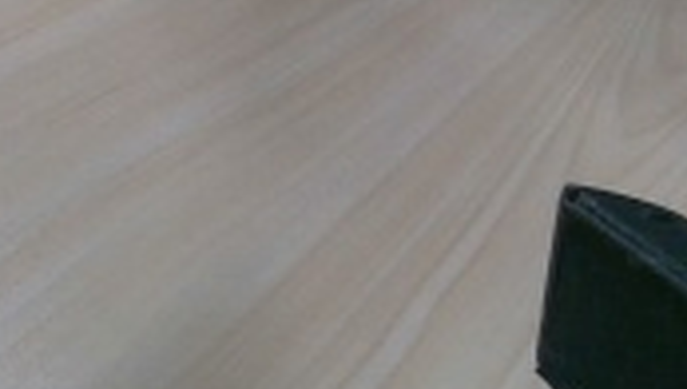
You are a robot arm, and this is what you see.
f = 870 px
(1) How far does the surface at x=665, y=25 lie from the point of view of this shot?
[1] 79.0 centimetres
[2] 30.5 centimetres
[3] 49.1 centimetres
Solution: [2]
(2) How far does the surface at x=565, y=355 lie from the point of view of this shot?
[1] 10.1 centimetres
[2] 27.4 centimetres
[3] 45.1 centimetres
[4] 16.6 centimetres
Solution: [1]
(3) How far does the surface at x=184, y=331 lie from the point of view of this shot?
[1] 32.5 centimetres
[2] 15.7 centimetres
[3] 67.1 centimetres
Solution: [2]
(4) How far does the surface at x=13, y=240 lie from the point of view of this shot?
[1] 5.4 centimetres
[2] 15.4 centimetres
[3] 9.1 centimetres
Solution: [2]
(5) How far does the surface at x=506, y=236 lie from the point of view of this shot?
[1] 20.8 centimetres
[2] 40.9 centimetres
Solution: [1]
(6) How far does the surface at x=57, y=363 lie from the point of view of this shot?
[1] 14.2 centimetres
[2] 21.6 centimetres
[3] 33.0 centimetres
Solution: [1]
